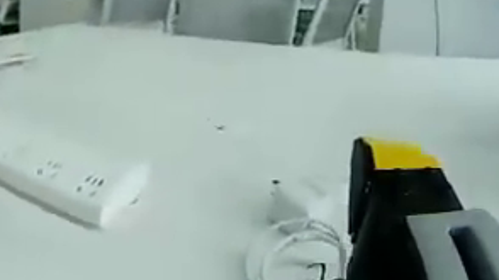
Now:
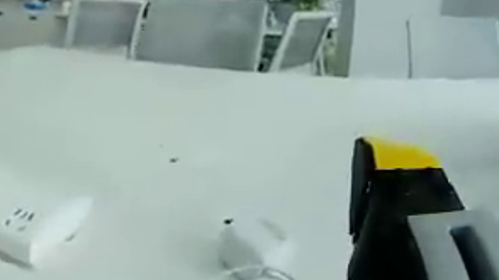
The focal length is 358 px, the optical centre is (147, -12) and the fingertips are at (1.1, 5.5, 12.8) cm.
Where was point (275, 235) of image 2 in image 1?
[317, 192]
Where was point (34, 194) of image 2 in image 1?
[98, 162]
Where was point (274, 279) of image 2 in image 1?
[316, 230]
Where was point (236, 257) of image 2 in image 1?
[283, 212]
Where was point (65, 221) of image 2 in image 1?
[129, 186]
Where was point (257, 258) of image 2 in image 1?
[302, 213]
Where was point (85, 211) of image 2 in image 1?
[145, 177]
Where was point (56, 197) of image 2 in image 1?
[121, 164]
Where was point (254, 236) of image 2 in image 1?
[298, 194]
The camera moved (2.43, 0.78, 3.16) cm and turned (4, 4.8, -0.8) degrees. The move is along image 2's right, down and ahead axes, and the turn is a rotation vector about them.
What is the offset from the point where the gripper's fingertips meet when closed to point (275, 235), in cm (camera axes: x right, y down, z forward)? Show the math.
Match in image 1: (317, 192)
Lens distortion: too large to triangulate
Estimated depth ≈ 20.4 cm
Right of the camera ≈ 9.4 cm
Down from the camera ≈ 18.1 cm
Offset = (right, down, depth) - fingertips = (9.4, 18.1, 20.4) - (1.1, 5.5, 12.8) = (8.3, 12.6, 7.6) cm
Between the fingers? no
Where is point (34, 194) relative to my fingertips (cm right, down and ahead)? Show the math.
Match in image 1: (98, 162)
Lens distortion: too large to triangulate
Estimated depth ≈ 26.1 cm
Right of the camera ≈ -9.7 cm
Down from the camera ≈ 17.8 cm
Offset = (right, down, depth) - fingertips = (-9.7, 17.8, 26.1) - (1.1, 5.5, 12.8) = (-10.8, 12.3, 13.3) cm
Between the fingers? no
